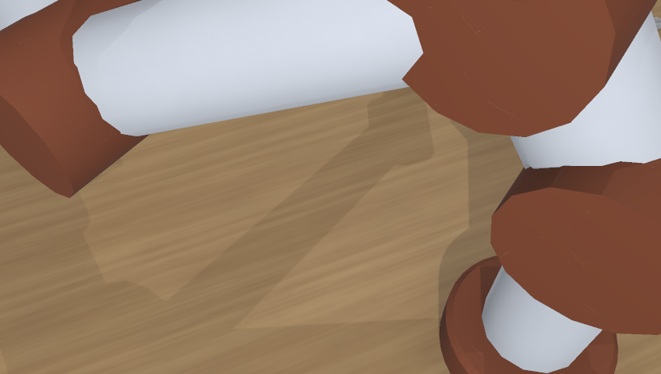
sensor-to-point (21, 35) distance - 258 mm
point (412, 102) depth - 536 mm
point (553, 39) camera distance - 170 mm
